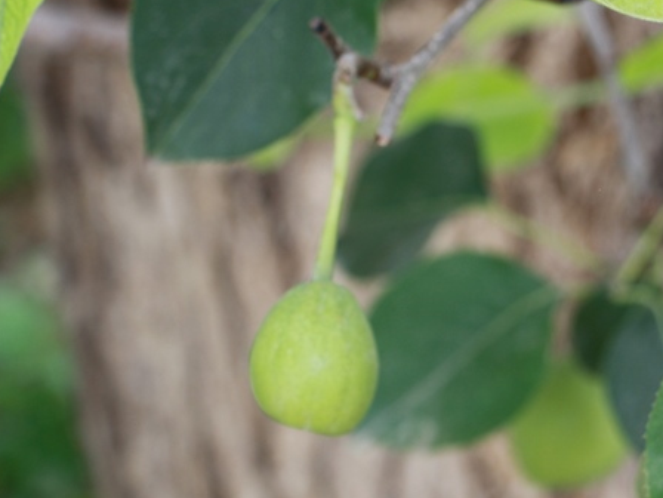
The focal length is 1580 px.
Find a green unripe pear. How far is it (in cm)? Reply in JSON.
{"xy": [315, 360], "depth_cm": 28.4}
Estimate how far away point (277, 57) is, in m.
0.349
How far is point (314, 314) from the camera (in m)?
0.289
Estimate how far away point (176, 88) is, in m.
0.346
